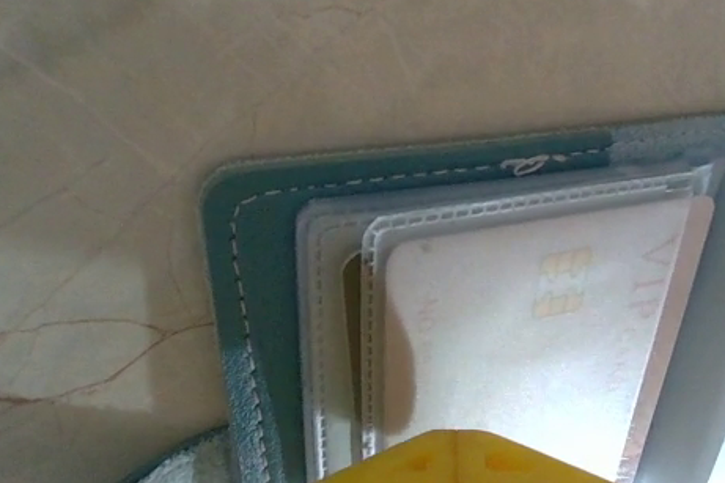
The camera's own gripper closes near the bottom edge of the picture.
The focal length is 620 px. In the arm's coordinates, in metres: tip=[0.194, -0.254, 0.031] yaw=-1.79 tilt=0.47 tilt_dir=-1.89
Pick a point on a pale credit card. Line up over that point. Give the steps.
Pale credit card: pixel (529, 331)
Spot straight below the gripper: (414, 397)
Gap right in the image ≈ 0.014 m
Gap up in the image ≈ 0.017 m
Image right, in the arm's axes = (cos(yaw), sin(yaw)) = (cos(-1.79), sin(-1.79)) = (-0.217, -0.976)
Image up, in the arm's axes = (-sin(yaw), cos(yaw)) = (0.976, -0.217)
Move = gap right · image right + gap up · image up = 0.014 · (-0.217, -0.976) + 0.017 · (0.976, -0.217) = (0.014, -0.017) m
New position = tip + move = (0.194, -0.254) + (0.014, -0.017) = (0.208, -0.271) m
Length of the move = √(0.014² + (-0.017)²) = 0.022 m
Already lined up (within 0.02 m)? 0.022 ≥ 0.02, so no
